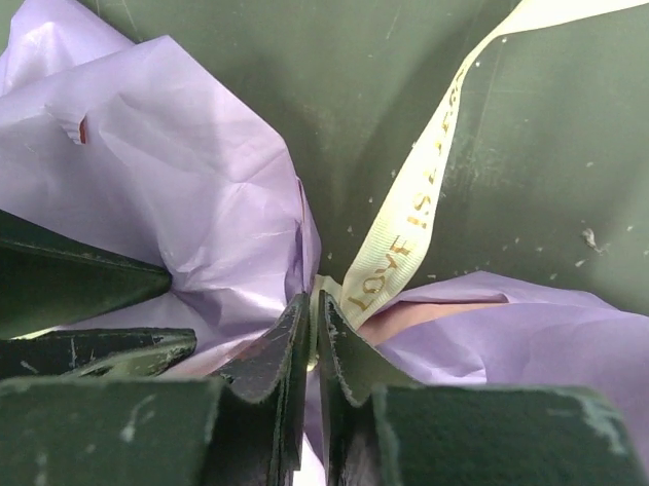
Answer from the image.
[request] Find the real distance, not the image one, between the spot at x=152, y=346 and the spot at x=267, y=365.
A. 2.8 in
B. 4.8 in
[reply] A.
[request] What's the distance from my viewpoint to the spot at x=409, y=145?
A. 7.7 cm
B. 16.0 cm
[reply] B.
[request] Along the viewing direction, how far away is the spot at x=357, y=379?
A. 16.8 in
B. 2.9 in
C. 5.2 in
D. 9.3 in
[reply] B.
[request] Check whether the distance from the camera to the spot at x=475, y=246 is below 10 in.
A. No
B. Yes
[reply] B.
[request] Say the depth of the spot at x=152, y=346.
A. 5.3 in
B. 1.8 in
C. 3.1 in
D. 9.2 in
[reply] A.
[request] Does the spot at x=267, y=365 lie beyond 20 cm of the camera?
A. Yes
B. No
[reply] B.
